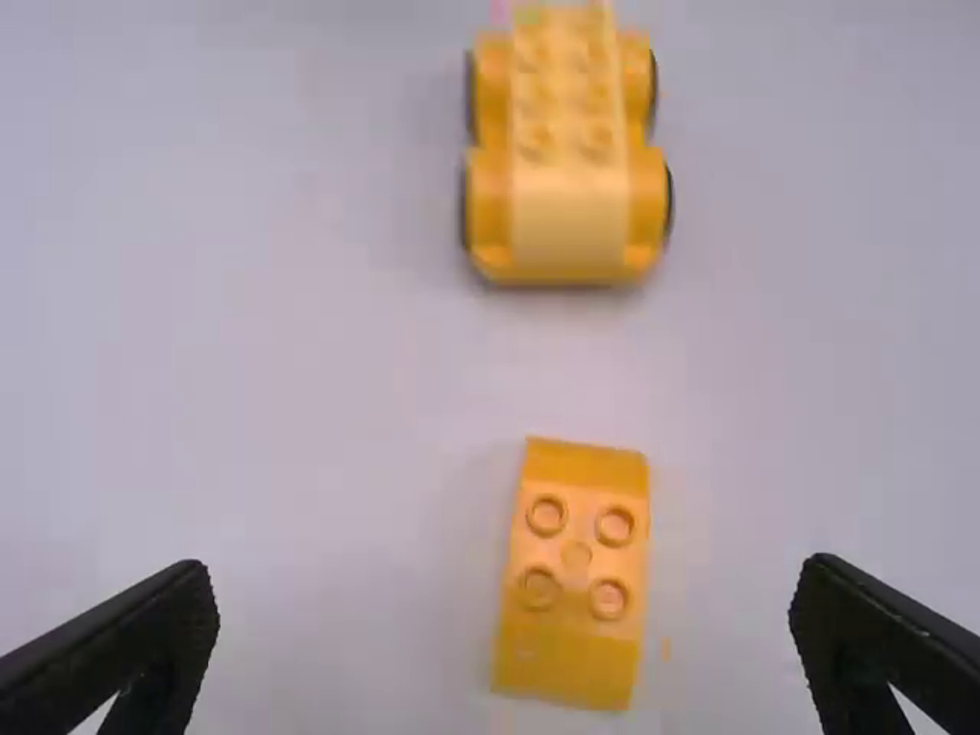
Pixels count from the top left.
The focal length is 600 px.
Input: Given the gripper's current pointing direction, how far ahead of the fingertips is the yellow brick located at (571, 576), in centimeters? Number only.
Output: 2.8
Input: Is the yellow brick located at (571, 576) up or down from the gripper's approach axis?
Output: down
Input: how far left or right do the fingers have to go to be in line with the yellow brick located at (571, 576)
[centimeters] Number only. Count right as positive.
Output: +1.5
